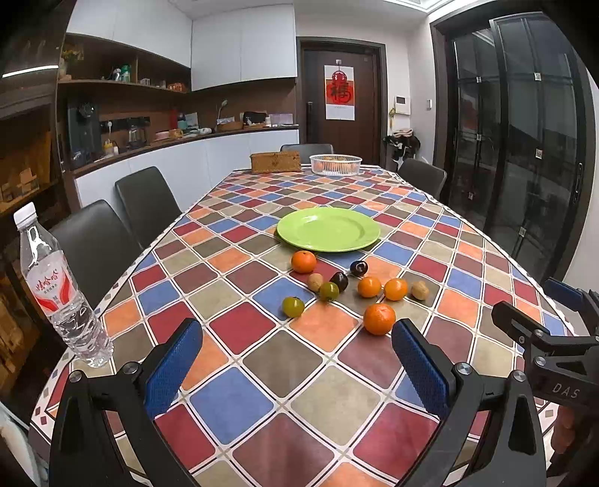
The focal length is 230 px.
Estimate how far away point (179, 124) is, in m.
1.947
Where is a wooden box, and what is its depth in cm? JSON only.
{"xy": [265, 163], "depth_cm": 108.5}
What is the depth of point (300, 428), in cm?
16.7
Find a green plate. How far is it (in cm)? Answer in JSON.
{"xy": [323, 229], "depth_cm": 50.8}
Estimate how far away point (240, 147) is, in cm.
195.7
